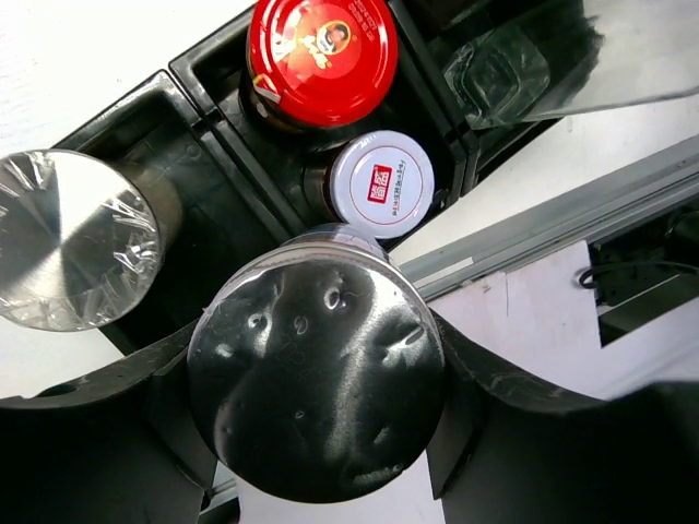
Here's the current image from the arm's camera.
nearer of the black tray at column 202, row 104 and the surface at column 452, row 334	The surface at column 452, row 334.
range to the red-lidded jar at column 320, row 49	180 mm.
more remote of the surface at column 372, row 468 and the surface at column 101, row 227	The surface at column 101, row 227.
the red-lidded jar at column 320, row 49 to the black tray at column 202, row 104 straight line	81 mm.
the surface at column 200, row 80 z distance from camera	229 mm.
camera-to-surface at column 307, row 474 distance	98 mm.
